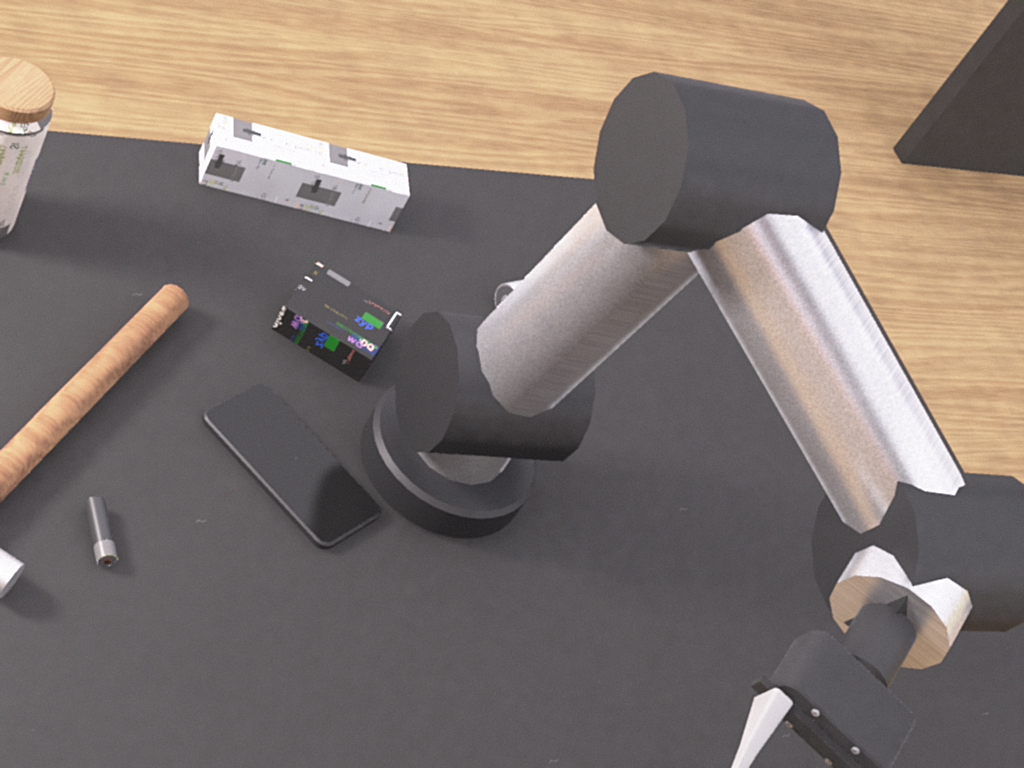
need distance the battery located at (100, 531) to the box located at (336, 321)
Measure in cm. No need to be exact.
30 centimeters
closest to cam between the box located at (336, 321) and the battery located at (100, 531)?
the battery
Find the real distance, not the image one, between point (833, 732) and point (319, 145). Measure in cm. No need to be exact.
73 centimeters
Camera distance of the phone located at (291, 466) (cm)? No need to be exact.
140 centimeters
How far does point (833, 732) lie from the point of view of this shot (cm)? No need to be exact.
112 centimeters
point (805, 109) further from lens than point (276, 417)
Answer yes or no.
no
